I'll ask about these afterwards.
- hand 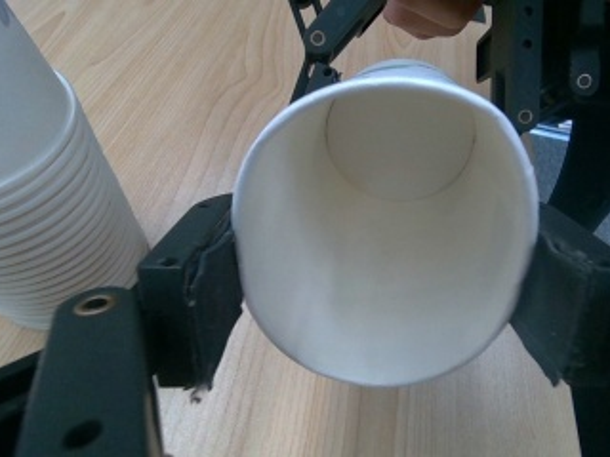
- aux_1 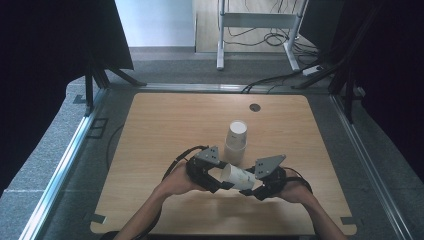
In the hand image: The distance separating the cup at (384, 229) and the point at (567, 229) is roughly 6 centimetres.
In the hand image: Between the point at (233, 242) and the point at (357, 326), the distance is 4 centimetres.
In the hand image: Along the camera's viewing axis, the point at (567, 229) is 8 centimetres out.
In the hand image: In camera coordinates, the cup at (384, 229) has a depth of 14 centimetres.
